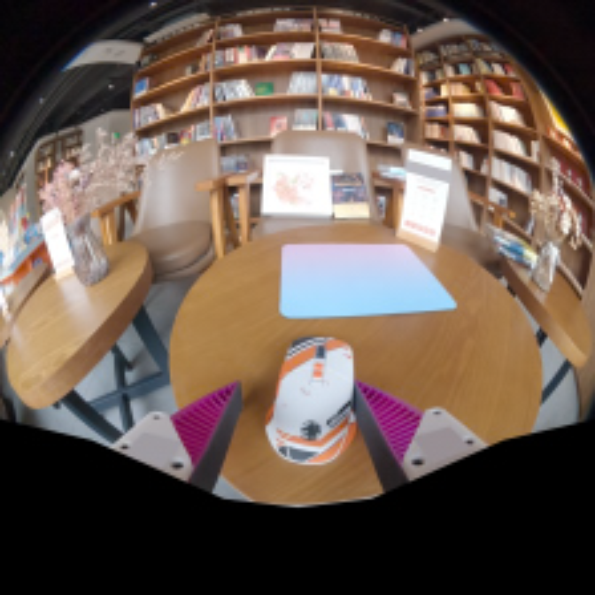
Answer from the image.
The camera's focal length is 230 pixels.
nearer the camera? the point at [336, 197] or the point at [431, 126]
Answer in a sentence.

Looking at the point at [336, 197] and the point at [431, 126], what sits nearer the lens is the point at [336, 197].

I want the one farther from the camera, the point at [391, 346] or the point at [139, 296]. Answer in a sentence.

Of the point at [391, 346] and the point at [139, 296], the more distant from the viewpoint is the point at [139, 296].

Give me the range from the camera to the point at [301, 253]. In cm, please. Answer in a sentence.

From the lens, the point at [301, 253] is about 41.6 centimetres away.

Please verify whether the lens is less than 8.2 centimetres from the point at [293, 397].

No

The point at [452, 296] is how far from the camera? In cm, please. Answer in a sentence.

The depth of the point at [452, 296] is 31.5 centimetres.

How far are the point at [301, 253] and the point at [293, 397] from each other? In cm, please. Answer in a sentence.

The estimated distance from the point at [293, 397] to the point at [301, 253] is 31.2 centimetres.

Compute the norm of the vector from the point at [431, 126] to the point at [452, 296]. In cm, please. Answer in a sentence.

The real-world distance between the point at [431, 126] and the point at [452, 296] is approximately 368.3 centimetres.

